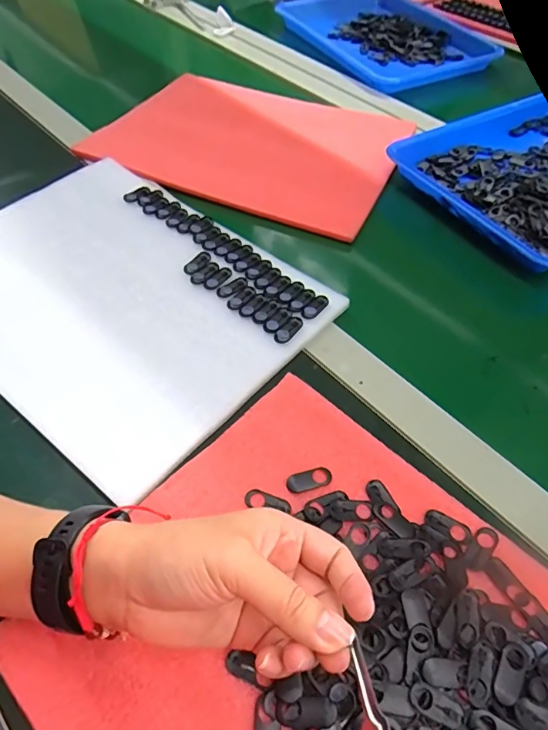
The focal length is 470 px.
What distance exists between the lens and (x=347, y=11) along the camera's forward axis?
91.4 centimetres

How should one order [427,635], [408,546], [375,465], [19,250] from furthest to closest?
[19,250]
[375,465]
[408,546]
[427,635]

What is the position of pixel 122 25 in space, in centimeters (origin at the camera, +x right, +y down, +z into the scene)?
(-31.2, -69.7, 102.9)

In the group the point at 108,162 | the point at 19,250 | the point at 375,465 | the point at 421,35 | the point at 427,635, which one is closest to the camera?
the point at 427,635

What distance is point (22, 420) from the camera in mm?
366

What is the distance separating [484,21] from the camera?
894mm

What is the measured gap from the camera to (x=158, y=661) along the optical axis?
0.26 metres

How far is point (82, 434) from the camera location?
0.35 meters

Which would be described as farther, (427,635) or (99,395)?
(99,395)

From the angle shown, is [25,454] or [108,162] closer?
[25,454]

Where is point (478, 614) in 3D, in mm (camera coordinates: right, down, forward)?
(119, 146, 262)

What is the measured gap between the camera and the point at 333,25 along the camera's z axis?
34.99 inches

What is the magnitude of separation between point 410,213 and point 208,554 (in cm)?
52.7

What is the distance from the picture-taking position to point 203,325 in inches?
16.26

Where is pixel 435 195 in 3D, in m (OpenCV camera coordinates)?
(0.184, -0.192, 0.543)

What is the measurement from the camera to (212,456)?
33.9 cm

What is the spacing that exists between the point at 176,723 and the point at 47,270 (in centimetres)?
38.2

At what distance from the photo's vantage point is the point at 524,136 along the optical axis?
64.2 cm

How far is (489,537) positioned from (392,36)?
0.88 m

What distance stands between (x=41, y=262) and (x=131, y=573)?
0.35 metres

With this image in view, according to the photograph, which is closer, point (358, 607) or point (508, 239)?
point (358, 607)

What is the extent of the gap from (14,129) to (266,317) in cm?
46.3

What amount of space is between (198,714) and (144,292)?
1.083 ft
